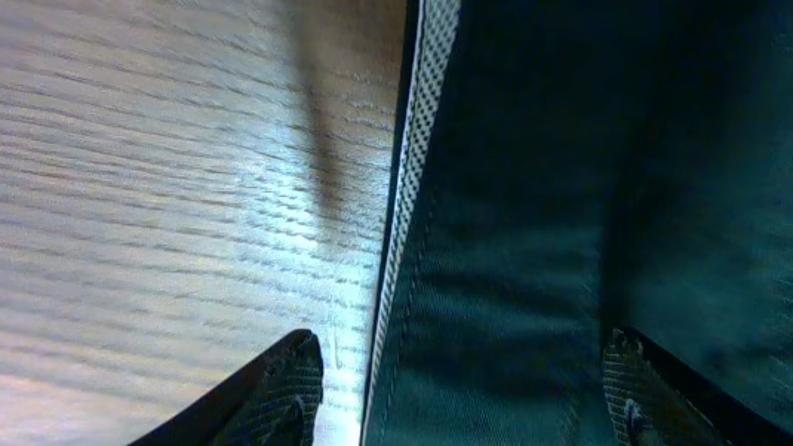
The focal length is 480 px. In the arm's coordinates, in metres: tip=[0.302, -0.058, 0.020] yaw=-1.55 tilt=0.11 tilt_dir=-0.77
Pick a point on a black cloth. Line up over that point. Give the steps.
Black cloth: at (654, 138)
Going straight down, the gripper lands at: (451, 271)
Error right in the picture ≈ 0.048 m
Error up in the picture ≈ 0.034 m
Picture right, in the arm's axes = (cos(yaw), sin(yaw)) = (cos(-1.55), sin(-1.55)) = (0.021, -1.000)
Picture up, in the arm's axes = (-sin(yaw), cos(yaw)) = (1.000, 0.021)
Move = error right × picture right + error up × picture up = 0.048 × (0.021, -1.000) + 0.034 × (1.000, 0.021) = (0.035, -0.047) m
New position = tip + move = (0.302, -0.058) + (0.035, -0.047) = (0.337, -0.105) m
Length of the move = √(0.035² + (-0.047)²) = 0.059 m
Already lined up (within 0.02 m)? 0.059 ≥ 0.02, so no
